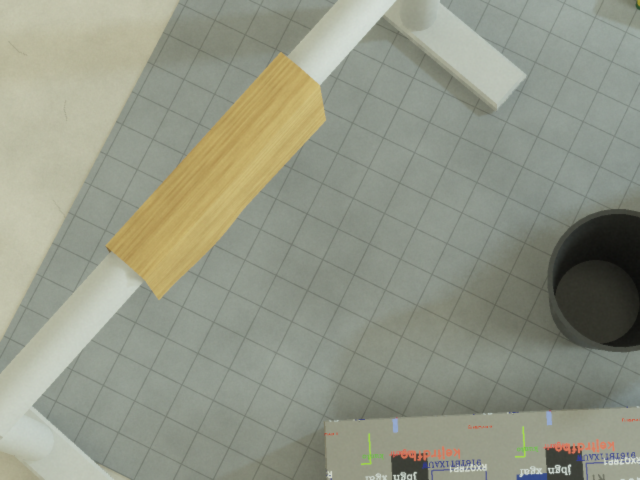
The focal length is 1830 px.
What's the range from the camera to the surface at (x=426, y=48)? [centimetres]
118.9 centimetres
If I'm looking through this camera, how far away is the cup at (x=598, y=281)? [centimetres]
116.9 centimetres
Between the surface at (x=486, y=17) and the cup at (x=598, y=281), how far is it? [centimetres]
18.9 centimetres
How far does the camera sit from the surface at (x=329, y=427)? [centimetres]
110.3 centimetres
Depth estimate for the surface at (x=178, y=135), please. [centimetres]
119.0 centimetres
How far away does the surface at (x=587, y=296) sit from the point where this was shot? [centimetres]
116.7 centimetres
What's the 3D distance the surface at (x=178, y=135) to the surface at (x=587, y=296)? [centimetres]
28.3 centimetres
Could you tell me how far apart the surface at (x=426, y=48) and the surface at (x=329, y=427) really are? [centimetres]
26.0 centimetres
